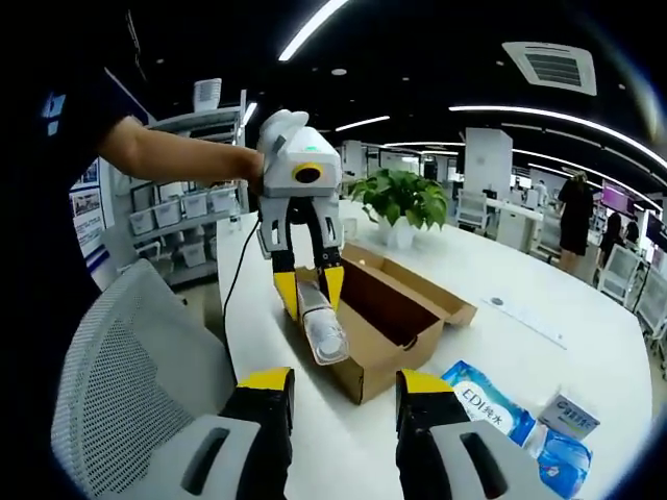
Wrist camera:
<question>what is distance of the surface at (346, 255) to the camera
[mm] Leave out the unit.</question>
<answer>531</answer>
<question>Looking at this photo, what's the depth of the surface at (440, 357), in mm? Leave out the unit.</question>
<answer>341</answer>
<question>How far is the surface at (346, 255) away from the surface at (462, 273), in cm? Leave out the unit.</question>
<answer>38.8</answer>
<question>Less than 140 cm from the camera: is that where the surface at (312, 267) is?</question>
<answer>yes</answer>
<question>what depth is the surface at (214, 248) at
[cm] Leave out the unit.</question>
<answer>220.1</answer>
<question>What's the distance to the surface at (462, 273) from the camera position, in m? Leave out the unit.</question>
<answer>0.635</answer>
